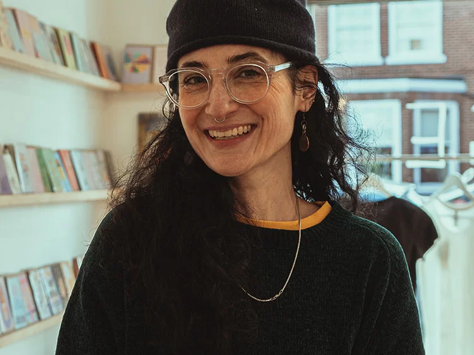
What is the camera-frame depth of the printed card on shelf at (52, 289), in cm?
335.4
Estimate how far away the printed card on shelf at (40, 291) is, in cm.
322.7
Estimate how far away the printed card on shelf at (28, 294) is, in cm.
312.1
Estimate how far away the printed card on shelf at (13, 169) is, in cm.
301.6
